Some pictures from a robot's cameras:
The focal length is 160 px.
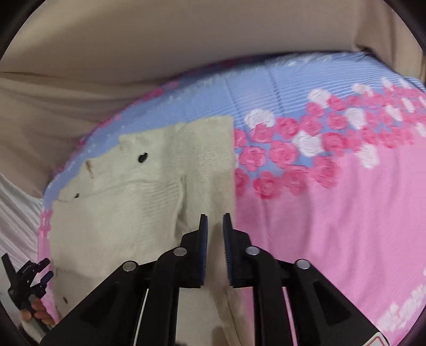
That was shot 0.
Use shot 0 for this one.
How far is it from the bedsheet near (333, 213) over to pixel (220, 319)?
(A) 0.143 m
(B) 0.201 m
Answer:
A
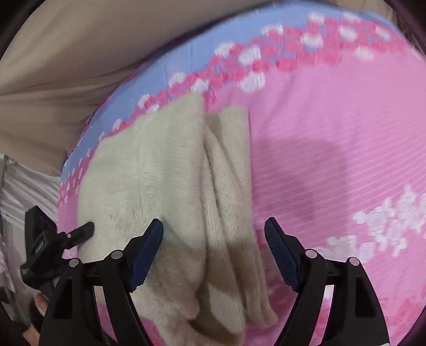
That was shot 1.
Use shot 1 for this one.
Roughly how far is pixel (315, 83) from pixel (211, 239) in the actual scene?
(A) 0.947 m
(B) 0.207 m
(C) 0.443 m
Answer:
B
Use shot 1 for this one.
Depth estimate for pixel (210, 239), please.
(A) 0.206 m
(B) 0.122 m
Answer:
B
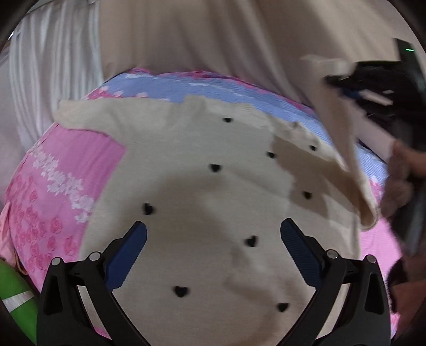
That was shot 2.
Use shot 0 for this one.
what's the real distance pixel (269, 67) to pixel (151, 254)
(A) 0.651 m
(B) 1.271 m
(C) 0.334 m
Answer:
C
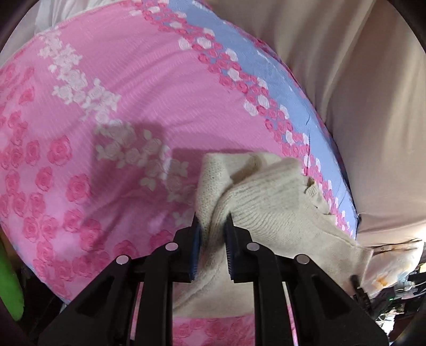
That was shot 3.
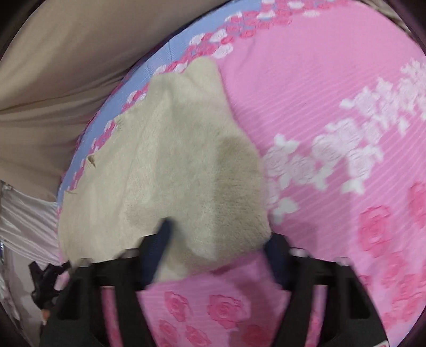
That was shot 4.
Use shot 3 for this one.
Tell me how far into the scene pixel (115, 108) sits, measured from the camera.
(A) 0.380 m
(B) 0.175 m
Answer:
B
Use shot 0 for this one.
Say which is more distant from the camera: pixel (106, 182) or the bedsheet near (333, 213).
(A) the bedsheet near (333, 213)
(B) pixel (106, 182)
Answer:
B
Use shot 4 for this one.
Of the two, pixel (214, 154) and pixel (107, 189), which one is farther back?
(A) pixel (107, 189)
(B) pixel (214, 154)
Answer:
A
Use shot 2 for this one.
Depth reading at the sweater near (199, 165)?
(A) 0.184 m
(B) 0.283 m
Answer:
B
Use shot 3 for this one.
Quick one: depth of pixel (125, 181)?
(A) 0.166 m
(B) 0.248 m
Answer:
A
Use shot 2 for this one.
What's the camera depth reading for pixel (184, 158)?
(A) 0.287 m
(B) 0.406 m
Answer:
A
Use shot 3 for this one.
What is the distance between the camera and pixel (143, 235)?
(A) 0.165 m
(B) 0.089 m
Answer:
A
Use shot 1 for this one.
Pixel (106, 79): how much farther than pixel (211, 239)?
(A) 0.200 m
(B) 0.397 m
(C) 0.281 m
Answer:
C
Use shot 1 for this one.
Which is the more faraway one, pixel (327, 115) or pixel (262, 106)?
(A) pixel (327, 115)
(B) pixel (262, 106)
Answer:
B
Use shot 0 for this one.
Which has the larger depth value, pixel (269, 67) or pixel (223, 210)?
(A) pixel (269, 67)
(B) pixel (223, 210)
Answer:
A
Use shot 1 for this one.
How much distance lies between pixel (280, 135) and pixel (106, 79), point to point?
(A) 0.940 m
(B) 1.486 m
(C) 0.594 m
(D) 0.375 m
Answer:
C
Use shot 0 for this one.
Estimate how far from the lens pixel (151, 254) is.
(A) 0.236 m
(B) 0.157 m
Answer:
B
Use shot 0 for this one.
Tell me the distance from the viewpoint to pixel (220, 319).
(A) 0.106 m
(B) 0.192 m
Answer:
A
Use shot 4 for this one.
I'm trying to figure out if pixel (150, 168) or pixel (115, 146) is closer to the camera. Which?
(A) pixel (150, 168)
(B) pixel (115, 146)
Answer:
A
